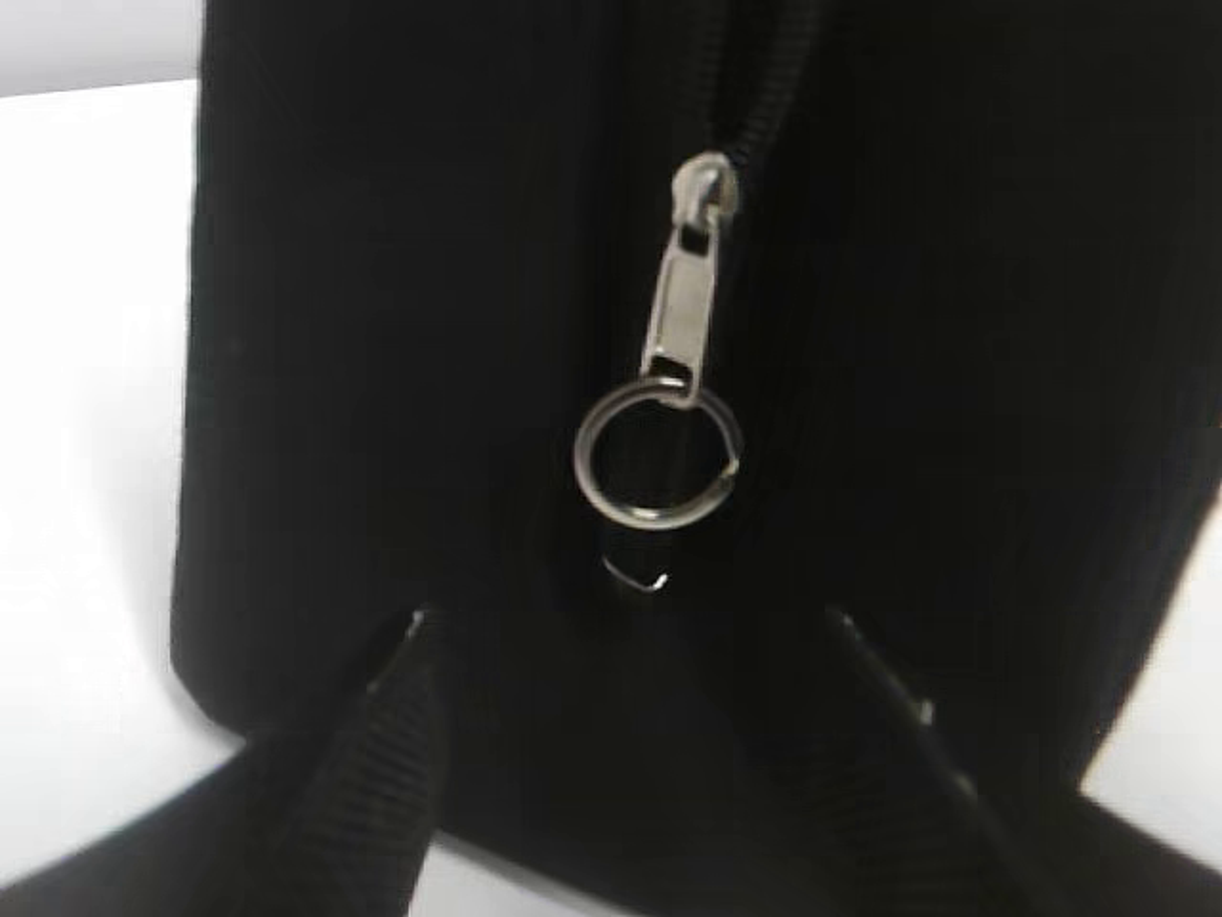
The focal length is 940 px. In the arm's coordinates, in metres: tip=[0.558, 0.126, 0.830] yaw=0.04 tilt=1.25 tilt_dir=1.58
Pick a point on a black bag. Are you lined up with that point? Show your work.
Black bag: pixel (961, 354)
Where the gripper would land, going straight down: (596, 894)
Error right in the picture ≈ 0.037 m
Error up in the picture ≈ 0.027 m
Picture right, in the arm's axes = (cos(yaw), sin(yaw)) = (cos(0.04), sin(0.04)) = (0.999, 0.040)
Picture up, in the arm's axes = (-sin(yaw), cos(yaw)) = (-0.040, 0.999)
Move = error right × picture right + error up × picture up = 0.037 × (0.999, 0.040) + 0.027 × (-0.040, 0.999) = (0.036, 0.028) m
Target = tip + move = (0.558, 0.126) + (0.036, 0.028) = (0.594, 0.154) m
Length of the move = √(0.036² + 0.028²) = 0.046 m
Lined up (within 0.02 m)? 0.046 ≥ 0.02, so no
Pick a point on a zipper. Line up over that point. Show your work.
Zipper: pixel (749, 52)
Where the gripper would land, going straight down: (596, 894)
Error right in the picture ≈ 0.007 m
Error up in the picture ≈ 0.042 m
Picture right, in the arm's axes = (cos(yaw), sin(yaw)) = (cos(0.04), sin(0.04)) = (0.999, 0.040)
Picture up, in the arm's axes = (-sin(yaw), cos(yaw)) = (-0.040, 0.999)
Move = error right × picture right + error up × picture up = 0.007 × (0.999, 0.040) + 0.042 × (-0.040, 0.999) = (0.005, 0.042) m
Target = tip + move = (0.558, 0.126) + (0.005, 0.042) = (0.563, 0.168) m
Length of the move = √(0.005² + 0.042²) = 0.042 m
Lined up before the move (within 0.02 m)? 0.042 ≥ 0.02, so no
